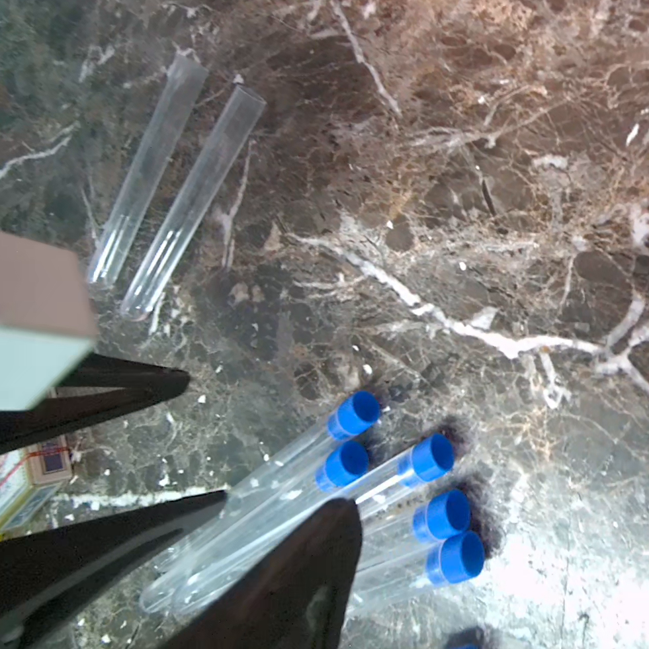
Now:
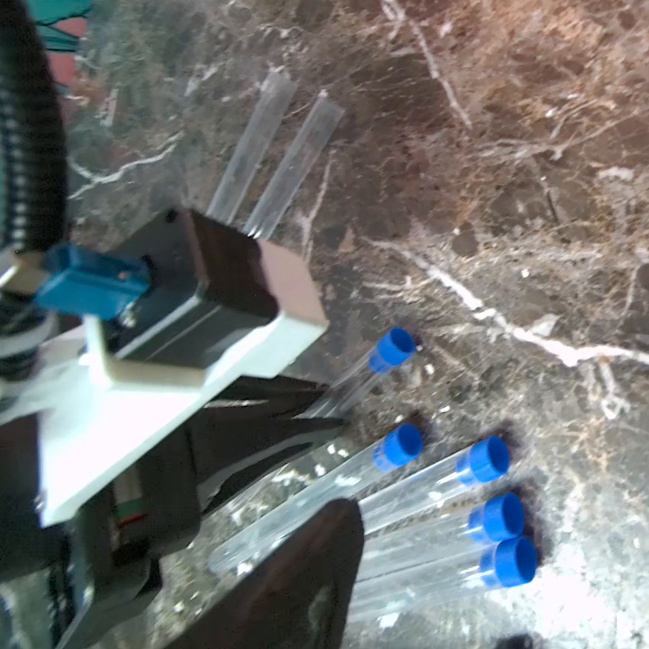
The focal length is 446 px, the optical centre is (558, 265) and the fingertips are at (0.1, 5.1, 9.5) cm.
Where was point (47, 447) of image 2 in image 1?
out of view
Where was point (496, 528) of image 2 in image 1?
[441, 526]
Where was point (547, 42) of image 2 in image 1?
[476, 25]
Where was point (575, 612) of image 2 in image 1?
[524, 600]
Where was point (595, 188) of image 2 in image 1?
[530, 176]
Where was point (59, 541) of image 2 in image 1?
out of view
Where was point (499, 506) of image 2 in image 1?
[443, 503]
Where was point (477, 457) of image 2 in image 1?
[421, 456]
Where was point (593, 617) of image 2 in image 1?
[541, 603]
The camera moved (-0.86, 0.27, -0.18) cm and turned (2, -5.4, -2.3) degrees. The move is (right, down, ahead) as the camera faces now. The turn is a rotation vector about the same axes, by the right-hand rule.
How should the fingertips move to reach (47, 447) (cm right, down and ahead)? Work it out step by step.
Match in image 1: out of view, so can't triangulate
Estimated depth ≈ 12.7 cm
Right of the camera ≈ -14.6 cm
Down from the camera ≈ 4.8 cm
Offset = (right, down, depth) - fingertips = (-14.6, 4.8, 12.7) - (0.1, 5.1, 9.5) = (-14.7, -0.3, 3.2) cm
If I closed now, would that point be between the fingertips? no
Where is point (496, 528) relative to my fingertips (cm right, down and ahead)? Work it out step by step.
Match in image 1: (441, 526)
Lens distortion: small
Without the rotation = (441, 526) rotated by (-2, 5.4, 2.3) degrees = (472, 537)
Parallax in x = 472 - 496 = -24 px
Pixels from centre = 472 - 558 = -86 px
Depth = (focal length × move right - pixels from centre × move ahead) / parallax = (446 × (-0.86) - (-86) × (-0.18)) / (-24) = (-383.56 - 15.48) / (-24) = -399.04 / (-24) = 16.6 cm
Right of the camera ≈ -2.3 cm
Down from the camera ≈ 9.1 cm
Offset = (right, down, depth) - fingertips = (-2.3, 9.1, 16.6) - (0.1, 5.1, 9.5) = (-2.4, 4.0, 7.1) cm
If I closed now, would that point be between the fingertips? no
